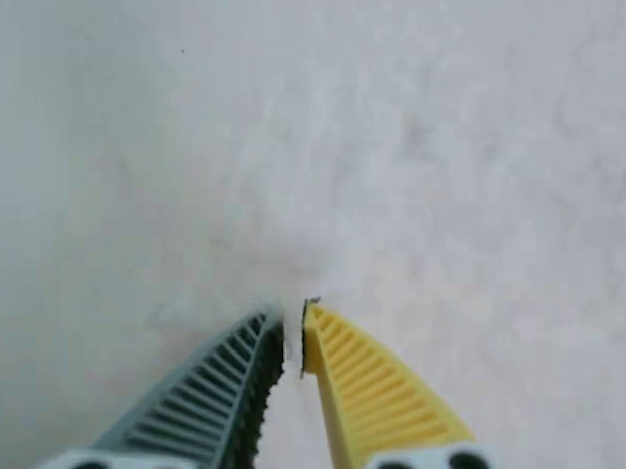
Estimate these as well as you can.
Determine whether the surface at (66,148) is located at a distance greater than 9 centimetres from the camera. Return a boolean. true
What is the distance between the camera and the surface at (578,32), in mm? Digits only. 159
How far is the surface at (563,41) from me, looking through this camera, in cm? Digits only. 15.9
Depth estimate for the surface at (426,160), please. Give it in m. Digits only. 0.158
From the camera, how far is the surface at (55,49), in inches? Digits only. 7.0
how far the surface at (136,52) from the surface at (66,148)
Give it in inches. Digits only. 1.8
